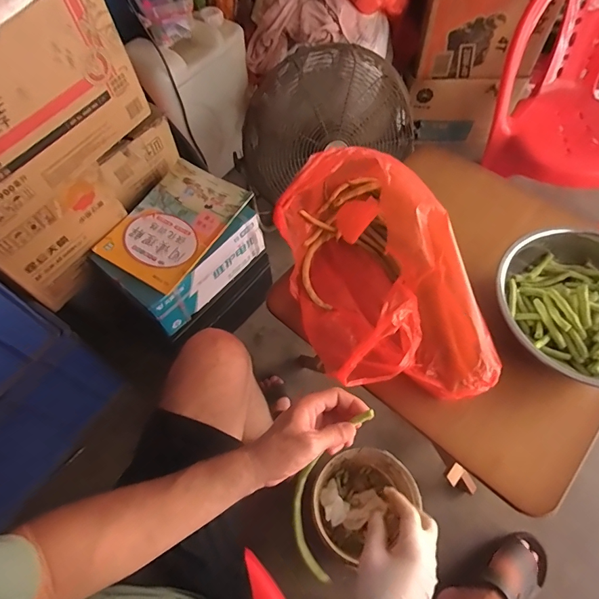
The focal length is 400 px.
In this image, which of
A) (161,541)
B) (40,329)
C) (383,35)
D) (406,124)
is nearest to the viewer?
(161,541)

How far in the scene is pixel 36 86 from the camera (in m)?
0.590

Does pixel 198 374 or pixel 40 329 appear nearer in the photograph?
pixel 198 374

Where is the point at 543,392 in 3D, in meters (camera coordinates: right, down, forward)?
(0.341, 0.130, 0.557)

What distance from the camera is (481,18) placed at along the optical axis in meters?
1.130

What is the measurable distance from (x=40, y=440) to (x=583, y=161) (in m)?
1.429

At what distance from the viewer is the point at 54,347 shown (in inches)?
30.06

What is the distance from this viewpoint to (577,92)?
115.7 cm

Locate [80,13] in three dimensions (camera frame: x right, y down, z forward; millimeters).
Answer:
(-329, -430, 599)

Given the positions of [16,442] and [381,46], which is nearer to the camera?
[16,442]

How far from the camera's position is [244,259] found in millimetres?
954

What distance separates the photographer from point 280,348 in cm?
118.2

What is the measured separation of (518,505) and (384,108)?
903 millimetres

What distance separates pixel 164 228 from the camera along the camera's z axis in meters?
0.878

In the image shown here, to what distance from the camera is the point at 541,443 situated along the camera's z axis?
1.705ft

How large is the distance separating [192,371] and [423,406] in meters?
0.319

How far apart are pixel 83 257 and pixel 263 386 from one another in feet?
1.667

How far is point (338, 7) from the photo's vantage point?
1.097 m

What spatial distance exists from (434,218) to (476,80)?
1099 millimetres

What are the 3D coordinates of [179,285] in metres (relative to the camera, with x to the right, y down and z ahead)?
(-0.245, -0.028, 0.814)

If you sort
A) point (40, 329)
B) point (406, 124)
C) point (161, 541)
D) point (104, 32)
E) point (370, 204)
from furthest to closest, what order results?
point (406, 124)
point (40, 329)
point (104, 32)
point (370, 204)
point (161, 541)

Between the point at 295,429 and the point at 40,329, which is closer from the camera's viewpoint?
the point at 295,429

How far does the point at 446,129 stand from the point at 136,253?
116.2cm
